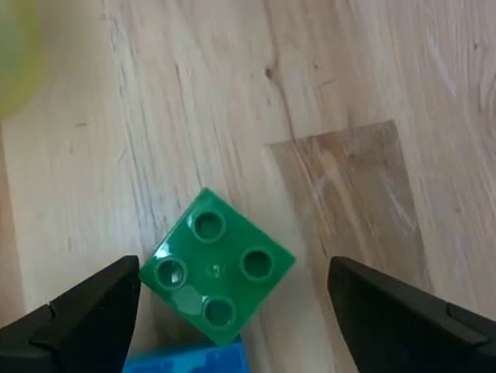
Needed: the hand-frame displacement taking the fingertips to the green block at pixel (215, 268). I need it in cm.
Answer:
0.8 cm left, 0.7 cm up, 1.1 cm back
